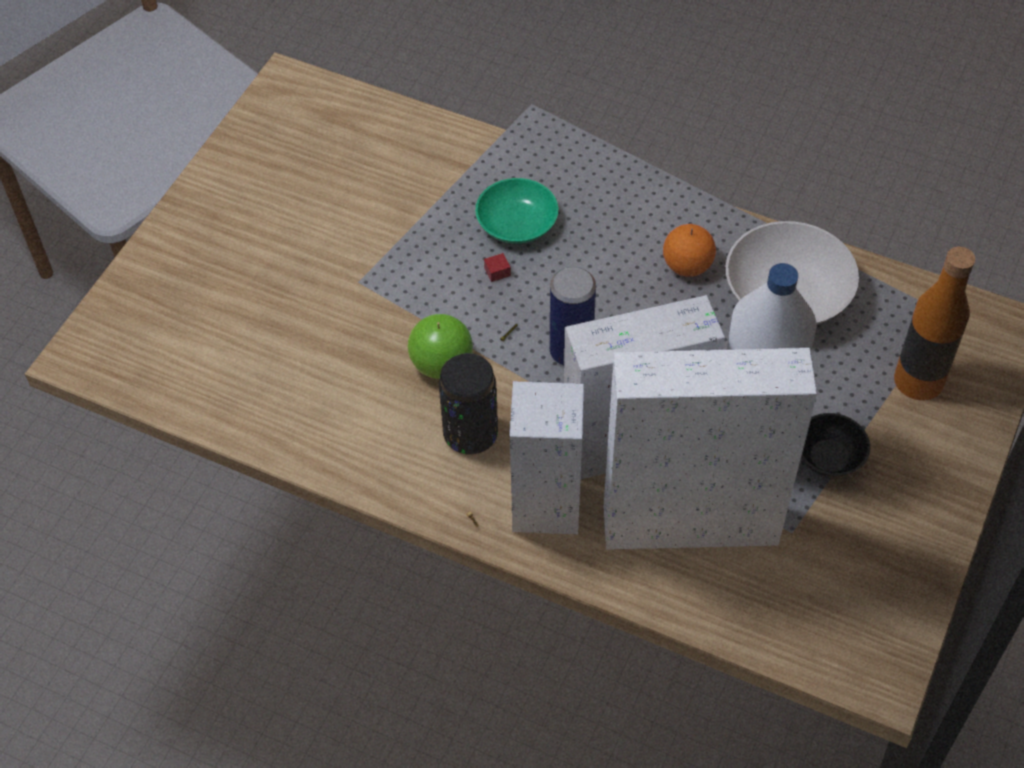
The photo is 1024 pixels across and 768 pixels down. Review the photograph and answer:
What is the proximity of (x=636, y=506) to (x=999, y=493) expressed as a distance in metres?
0.656

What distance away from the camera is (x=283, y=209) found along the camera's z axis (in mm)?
2086

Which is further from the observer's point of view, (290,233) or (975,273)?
(975,273)

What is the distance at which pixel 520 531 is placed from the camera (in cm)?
180.7

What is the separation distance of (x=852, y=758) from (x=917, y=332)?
107.0cm

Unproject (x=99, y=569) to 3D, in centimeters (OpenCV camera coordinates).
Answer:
(-73.5, 33.0, 286.0)

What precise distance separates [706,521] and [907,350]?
12.93 inches

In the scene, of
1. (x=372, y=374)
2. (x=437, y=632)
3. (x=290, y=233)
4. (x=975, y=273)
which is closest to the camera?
(x=372, y=374)

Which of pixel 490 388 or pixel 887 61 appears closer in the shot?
pixel 490 388

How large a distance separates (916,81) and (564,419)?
2.161 meters

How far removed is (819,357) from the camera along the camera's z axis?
6.369 ft

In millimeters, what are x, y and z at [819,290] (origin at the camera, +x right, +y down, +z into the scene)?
(382, -116, 1993)

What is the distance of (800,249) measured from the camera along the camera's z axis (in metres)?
2.011

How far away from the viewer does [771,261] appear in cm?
201.4

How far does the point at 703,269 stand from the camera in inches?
78.18

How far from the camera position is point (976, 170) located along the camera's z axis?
11.065 feet

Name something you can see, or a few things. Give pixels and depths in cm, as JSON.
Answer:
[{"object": "bottle", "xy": [936, 330], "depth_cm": 179.3}, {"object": "bowl", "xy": [805, 252], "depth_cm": 201.0}]

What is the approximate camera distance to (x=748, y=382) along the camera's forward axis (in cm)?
155.5
